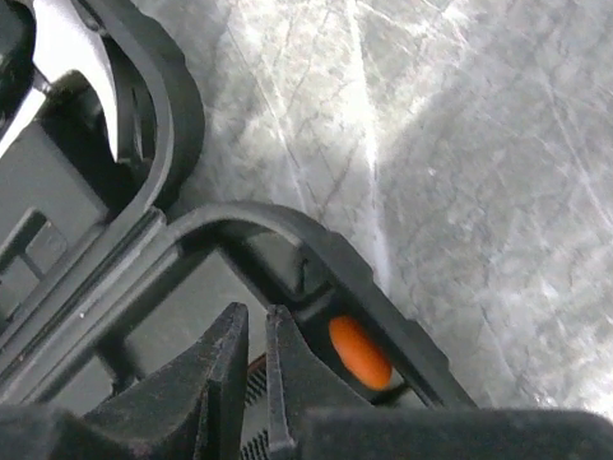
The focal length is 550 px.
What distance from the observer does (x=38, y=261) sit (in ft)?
0.58

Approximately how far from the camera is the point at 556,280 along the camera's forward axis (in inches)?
5.94

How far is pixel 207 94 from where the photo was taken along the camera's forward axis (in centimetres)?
17.0

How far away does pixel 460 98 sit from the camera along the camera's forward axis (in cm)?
14.9

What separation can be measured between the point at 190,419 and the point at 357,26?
0.386ft

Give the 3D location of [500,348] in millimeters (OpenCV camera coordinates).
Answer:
(55, 34, 159)

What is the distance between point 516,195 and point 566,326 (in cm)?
3.9

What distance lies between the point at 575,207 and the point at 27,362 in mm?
174

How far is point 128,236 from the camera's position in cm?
15.3

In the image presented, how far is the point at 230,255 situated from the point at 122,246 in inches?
1.21

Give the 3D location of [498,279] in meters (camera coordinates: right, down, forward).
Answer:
(0.053, 0.014, 0.156)

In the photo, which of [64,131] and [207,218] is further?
[64,131]

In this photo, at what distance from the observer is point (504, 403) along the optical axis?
16.3cm

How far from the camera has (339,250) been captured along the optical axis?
149 millimetres

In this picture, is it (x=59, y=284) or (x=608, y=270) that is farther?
(x=59, y=284)

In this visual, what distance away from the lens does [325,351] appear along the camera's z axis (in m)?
0.15

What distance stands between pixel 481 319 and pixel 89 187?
119 millimetres

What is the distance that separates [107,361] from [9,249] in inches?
1.92

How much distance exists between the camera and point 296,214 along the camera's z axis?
152 mm

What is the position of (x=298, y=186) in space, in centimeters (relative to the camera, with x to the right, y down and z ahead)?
(-0.3, -1.3, 16.8)
